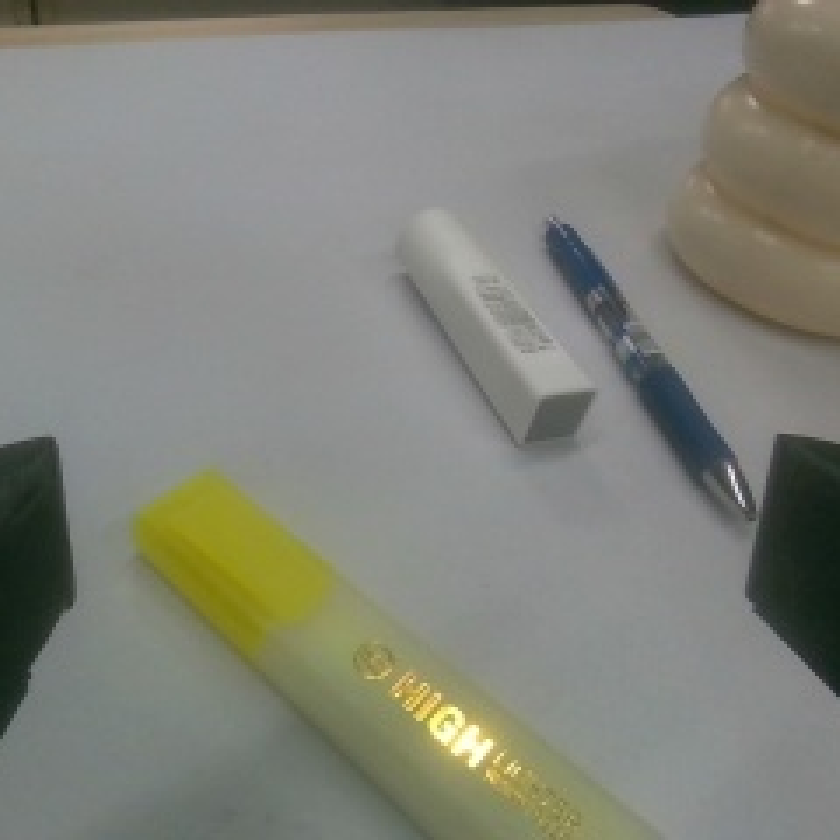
The real-world distance between the blue pen @ column 677, row 414 and the brighter yellow cap @ column 215, row 544 is approximately 135 millimeters.
Width-wise, the brighter yellow cap @ column 215, row 544 comes in at 22 millimeters.
Seen from the camera, of the yellow highlighter @ column 467, row 771 and the brighter yellow cap @ column 215, row 544 the further one is the brighter yellow cap.
The distance between the camera and the blue pen @ column 677, row 414 comes out to 210 millimeters.
